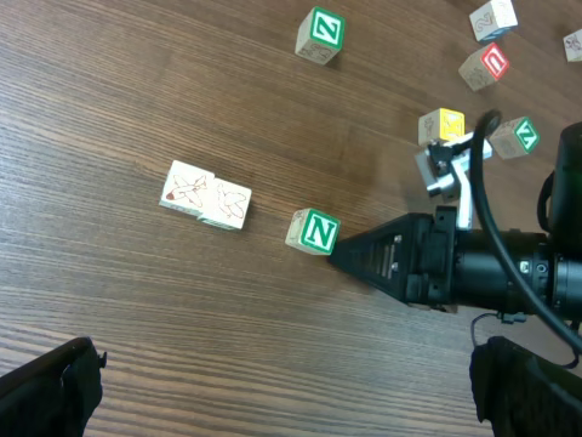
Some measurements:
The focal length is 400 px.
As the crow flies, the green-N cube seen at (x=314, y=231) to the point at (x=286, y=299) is 0.063 metres.
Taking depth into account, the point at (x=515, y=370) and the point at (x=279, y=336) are 0.253 metres apart.
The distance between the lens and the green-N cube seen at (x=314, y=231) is 0.307 metres.
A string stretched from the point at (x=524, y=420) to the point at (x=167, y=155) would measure 0.275 metres.
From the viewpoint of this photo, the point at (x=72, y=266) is 0.270 metres away.
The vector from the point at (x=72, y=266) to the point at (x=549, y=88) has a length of 0.535 metres.
